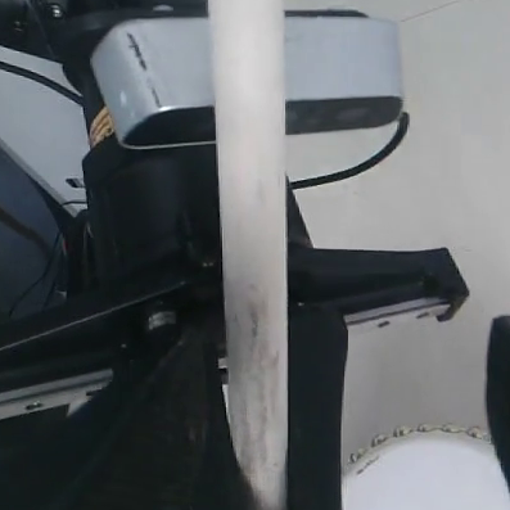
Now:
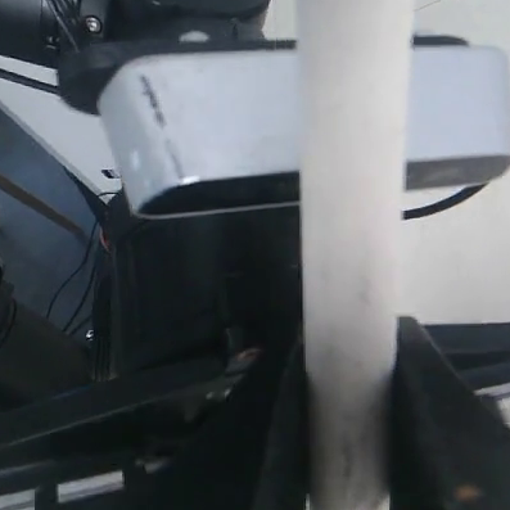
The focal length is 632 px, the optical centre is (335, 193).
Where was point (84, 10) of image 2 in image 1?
out of view
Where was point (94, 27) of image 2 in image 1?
[57, 13]
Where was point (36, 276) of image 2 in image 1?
out of view
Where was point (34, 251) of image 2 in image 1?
out of view
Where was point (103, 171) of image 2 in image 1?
[67, 180]
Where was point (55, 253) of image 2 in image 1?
[16, 263]
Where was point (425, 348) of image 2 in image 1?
on the gripper
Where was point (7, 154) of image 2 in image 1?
out of view
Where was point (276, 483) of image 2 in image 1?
on the gripper
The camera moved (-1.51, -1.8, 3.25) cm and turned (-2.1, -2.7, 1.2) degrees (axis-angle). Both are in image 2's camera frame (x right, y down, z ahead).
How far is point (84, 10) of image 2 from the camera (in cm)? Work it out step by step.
In image 1: out of view, so can't triangulate
Depth by eye: about 18.6 cm
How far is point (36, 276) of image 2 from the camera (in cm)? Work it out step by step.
In image 1: out of view, so can't triangulate
Depth by eye: about 137.7 cm
